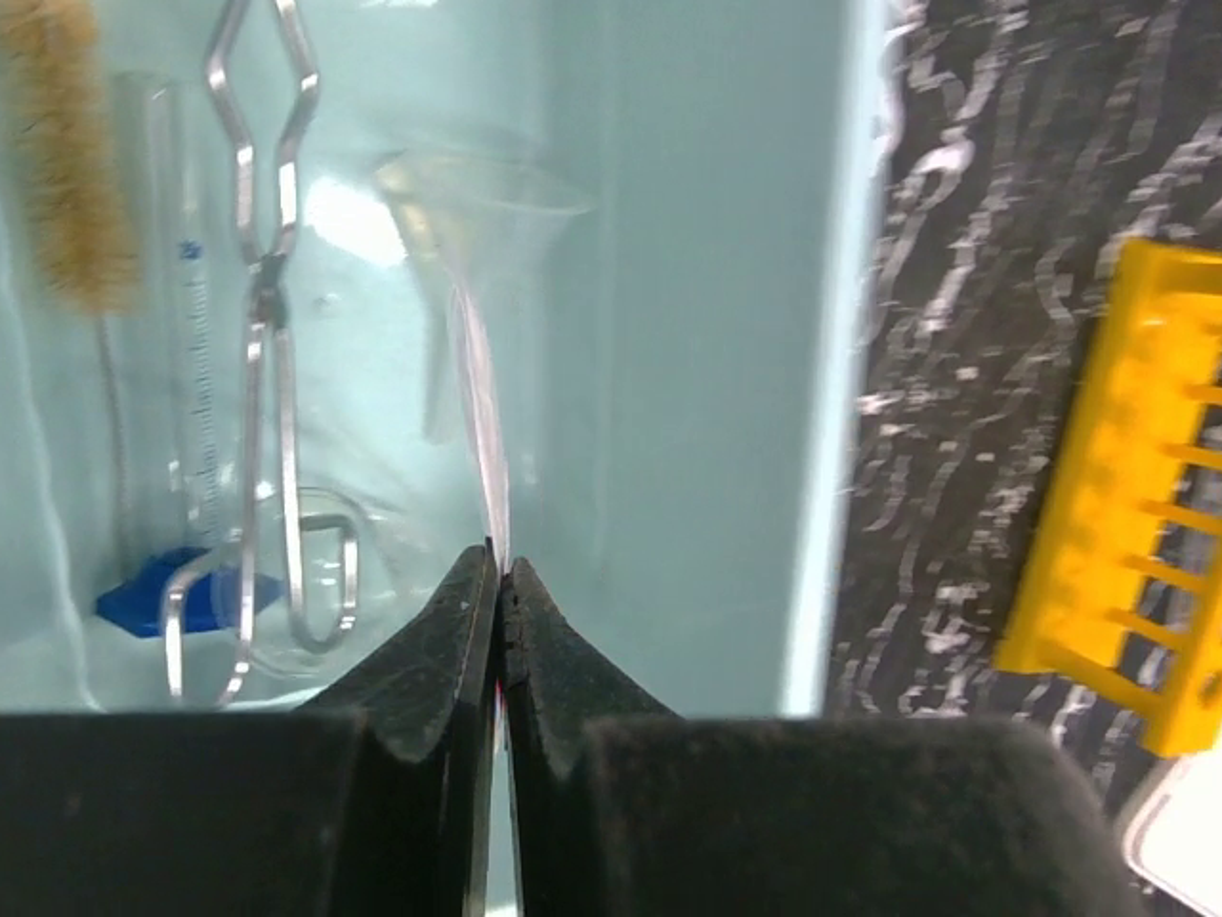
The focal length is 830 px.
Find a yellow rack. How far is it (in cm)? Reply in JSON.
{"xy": [1180, 291], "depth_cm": 39.2}
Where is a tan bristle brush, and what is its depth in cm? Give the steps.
Position in the image: (67, 237)
Endpoints: (21, 162), (113, 144)
Size in the image = sqrt((113 - 21)^2 + (162 - 144)^2) = 94 px
True size ≈ 2.6 cm
Depth = focal length * true size / size in the image = 830 * 2.6 / 94 = 23.0 cm
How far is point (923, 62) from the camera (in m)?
0.337
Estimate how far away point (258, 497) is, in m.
0.293
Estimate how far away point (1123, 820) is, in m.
0.541
